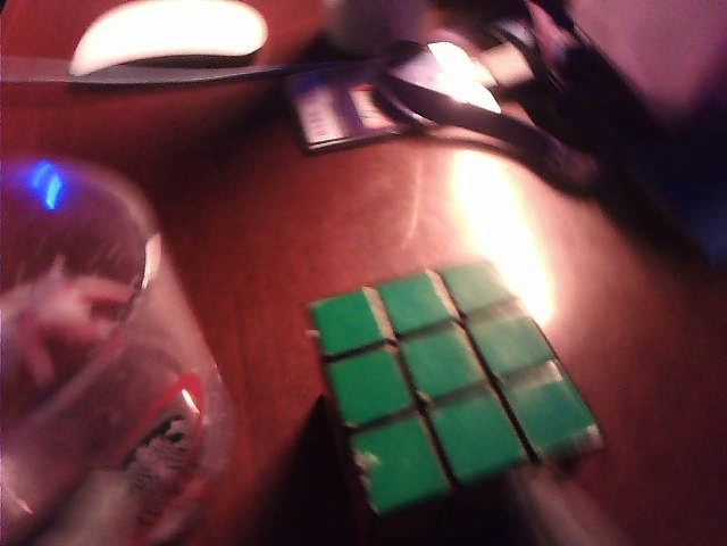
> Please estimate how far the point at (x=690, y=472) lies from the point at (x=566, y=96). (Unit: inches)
7.4in.
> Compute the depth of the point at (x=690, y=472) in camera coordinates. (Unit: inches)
6.8in.
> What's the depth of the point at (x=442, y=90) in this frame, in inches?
11.3in.
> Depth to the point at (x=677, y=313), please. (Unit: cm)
20.8cm.
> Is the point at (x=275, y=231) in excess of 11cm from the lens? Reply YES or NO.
YES.
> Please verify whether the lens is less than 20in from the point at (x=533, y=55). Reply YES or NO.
YES.
